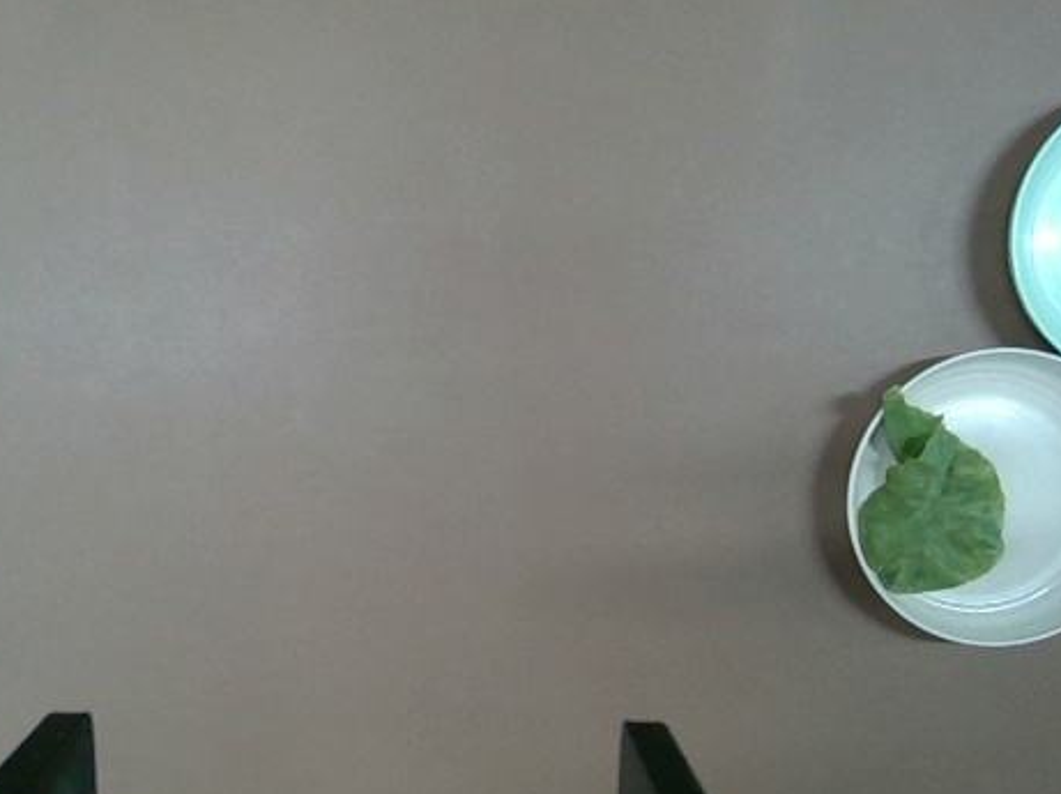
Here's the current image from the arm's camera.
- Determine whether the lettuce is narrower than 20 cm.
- Yes
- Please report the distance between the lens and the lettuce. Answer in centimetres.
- Roughly 58.9 cm
